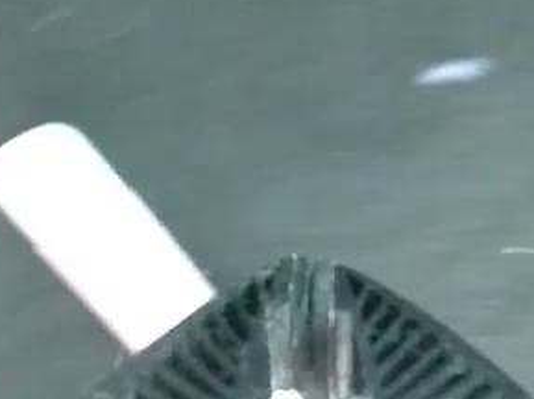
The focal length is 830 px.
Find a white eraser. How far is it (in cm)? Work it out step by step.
Position in the image: (87, 224)
Endpoints: (52, 268), (136, 195)
Apparent size = √((136 − 52)² + (268 − 195)²) = 111 px
Real size ≈ 2.0 cm
Depth = focal length × real size ÷ apparent size = 830 × 2.0 ÷ 111 = 15.0 cm
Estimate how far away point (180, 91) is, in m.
0.14
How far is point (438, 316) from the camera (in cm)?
15.7
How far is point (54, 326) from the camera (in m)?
0.15
